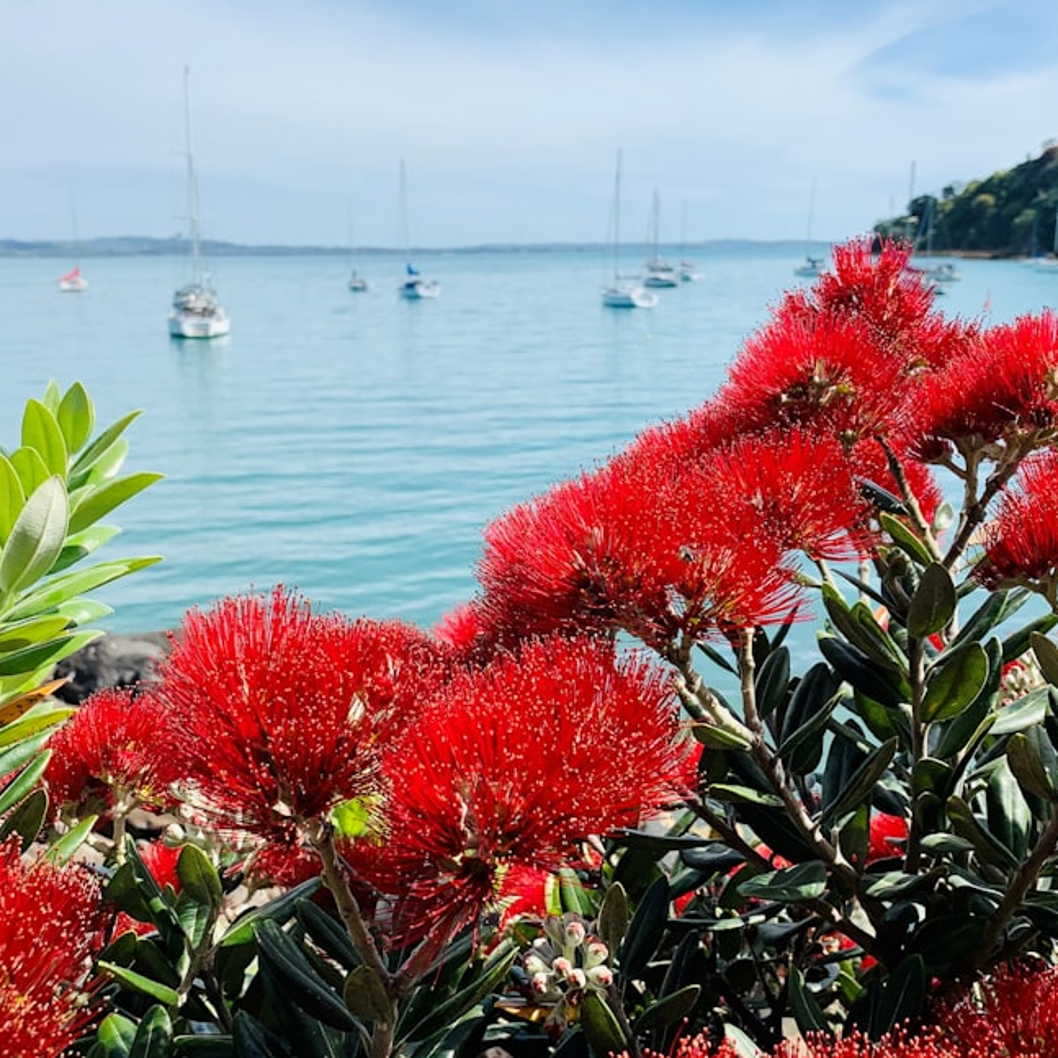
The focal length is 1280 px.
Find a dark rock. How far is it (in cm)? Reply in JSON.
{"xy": [112, 664], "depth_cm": 269.5}
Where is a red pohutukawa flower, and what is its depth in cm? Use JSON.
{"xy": [635, 556], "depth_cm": 50.1}
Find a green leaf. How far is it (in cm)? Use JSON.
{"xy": [35, 538], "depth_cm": 47.6}
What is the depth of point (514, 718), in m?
0.395
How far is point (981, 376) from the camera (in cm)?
62.7
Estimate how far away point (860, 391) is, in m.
0.665
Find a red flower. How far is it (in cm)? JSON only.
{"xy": [522, 772], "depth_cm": 38.8}
